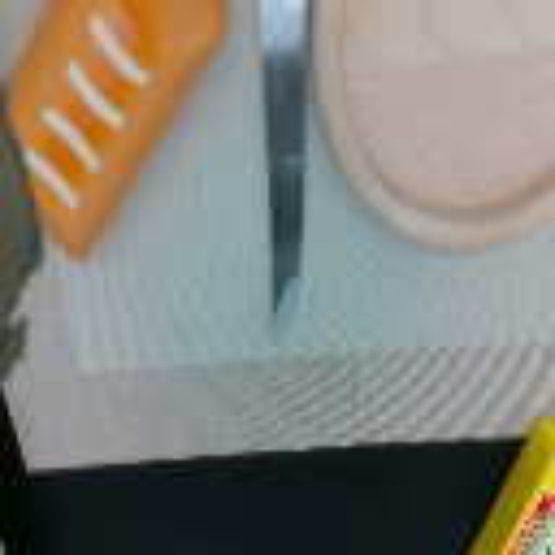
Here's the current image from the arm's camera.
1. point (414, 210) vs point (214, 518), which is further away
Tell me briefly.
My answer is point (214, 518).
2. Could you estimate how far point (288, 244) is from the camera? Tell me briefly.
Somewhere near 9.1 in.
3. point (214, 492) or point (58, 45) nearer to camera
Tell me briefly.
The closer one is point (58, 45).
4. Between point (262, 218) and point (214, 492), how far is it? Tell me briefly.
Estimated: 4.8 in.
